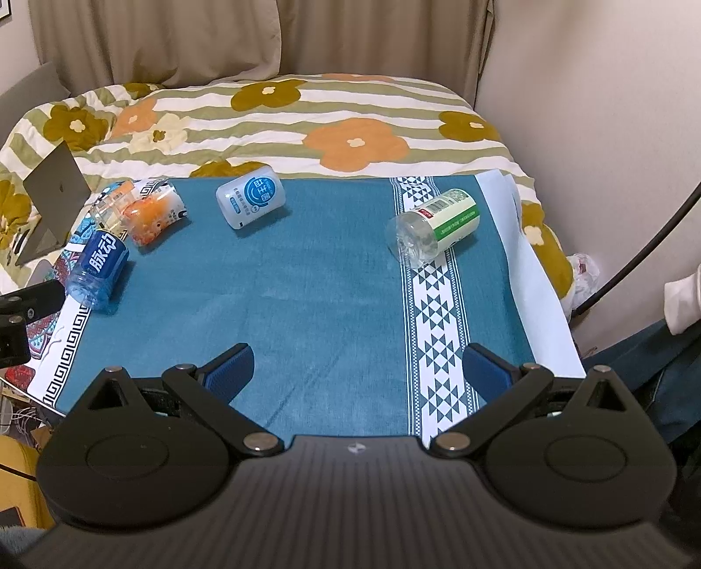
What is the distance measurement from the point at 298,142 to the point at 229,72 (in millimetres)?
767

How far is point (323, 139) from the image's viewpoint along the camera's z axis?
0.868m

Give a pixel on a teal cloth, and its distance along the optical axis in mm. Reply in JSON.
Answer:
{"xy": [307, 285], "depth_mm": 360}

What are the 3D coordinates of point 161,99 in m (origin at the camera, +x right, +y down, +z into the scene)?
(-0.791, -0.707, 1.025)

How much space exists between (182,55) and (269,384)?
61.14 inches

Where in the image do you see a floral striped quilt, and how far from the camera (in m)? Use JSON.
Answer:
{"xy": [307, 118], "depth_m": 0.932}

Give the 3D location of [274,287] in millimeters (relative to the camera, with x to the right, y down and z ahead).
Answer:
(-89, 17, 355)

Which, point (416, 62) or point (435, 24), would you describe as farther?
point (416, 62)

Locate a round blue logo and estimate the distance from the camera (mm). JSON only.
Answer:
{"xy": [251, 201], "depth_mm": 372}

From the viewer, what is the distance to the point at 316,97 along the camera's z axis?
100.3 centimetres

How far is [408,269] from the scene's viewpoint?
380 millimetres

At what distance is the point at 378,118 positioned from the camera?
3.120ft

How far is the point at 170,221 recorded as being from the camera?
0.385 m

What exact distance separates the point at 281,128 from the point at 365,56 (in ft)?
2.268

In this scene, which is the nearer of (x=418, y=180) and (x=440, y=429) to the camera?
(x=440, y=429)

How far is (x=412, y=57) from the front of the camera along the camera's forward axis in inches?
48.80

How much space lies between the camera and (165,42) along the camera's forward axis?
3.456ft

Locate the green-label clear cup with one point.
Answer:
(434, 226)

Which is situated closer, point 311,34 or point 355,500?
point 355,500

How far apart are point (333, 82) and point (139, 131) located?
29.81 inches

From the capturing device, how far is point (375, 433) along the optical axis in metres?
0.266
